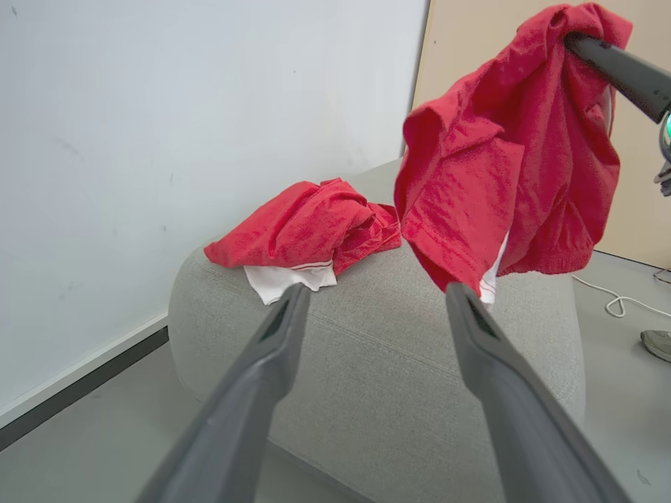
the point at (489, 114) camera distance	8.9 in
the point at (479, 418) camera distance	12.6 in
camera distance difference the point at (247, 295) vs the seat @ (376, 378)	3.0 in
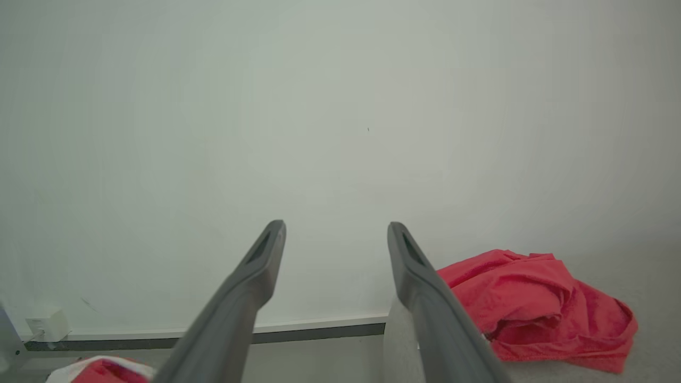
the point at (287, 14) camera distance	21.2 in
the point at (498, 281) camera distance	10.8 in
camera distance difference the point at (368, 332) vs the point at (313, 59)	8.5 in
